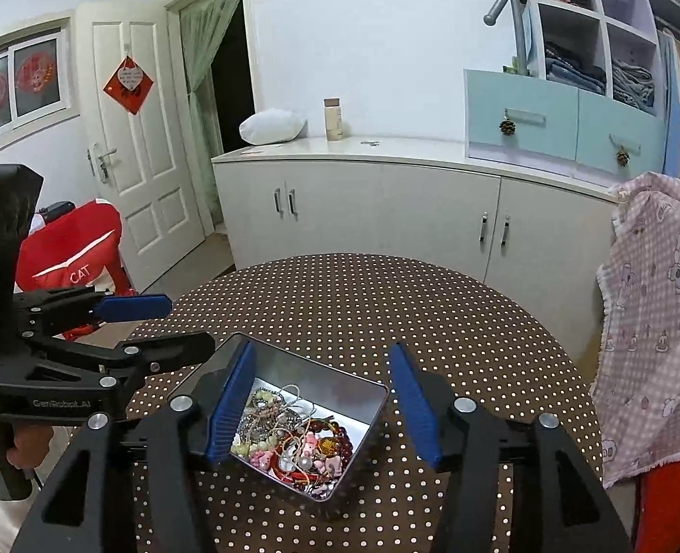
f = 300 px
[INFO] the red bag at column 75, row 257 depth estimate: 69.7 cm
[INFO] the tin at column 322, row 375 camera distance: 22.0 cm
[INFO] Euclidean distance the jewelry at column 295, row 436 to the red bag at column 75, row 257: 97.1 cm
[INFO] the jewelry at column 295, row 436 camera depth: 22.5 cm
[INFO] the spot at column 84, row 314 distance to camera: 14.1 cm
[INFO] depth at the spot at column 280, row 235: 121.8 cm
